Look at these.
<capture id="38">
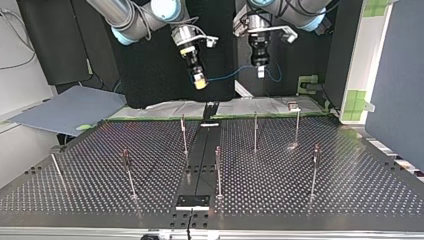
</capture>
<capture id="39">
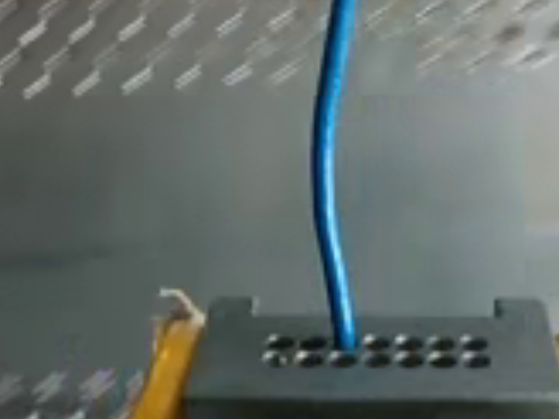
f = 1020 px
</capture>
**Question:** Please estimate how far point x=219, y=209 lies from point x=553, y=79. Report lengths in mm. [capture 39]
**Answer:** roughly 155 millimetres

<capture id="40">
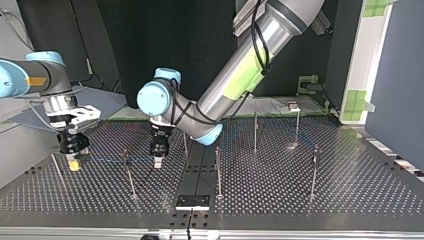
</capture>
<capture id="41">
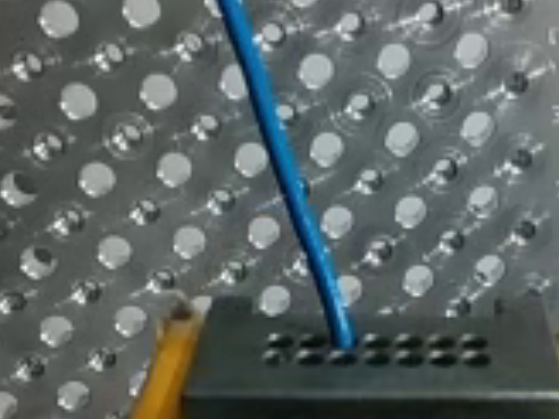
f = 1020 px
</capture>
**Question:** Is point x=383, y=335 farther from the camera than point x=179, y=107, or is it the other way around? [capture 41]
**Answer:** point x=179, y=107

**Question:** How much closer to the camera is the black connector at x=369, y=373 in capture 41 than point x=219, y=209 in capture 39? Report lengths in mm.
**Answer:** 347 millimetres

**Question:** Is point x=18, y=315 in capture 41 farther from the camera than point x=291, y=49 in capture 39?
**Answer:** nope

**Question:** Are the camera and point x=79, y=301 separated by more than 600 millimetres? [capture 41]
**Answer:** nope

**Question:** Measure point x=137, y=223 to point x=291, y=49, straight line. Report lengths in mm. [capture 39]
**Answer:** roughly 101 millimetres

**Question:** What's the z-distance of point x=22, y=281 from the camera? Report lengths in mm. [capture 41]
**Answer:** roughly 311 millimetres

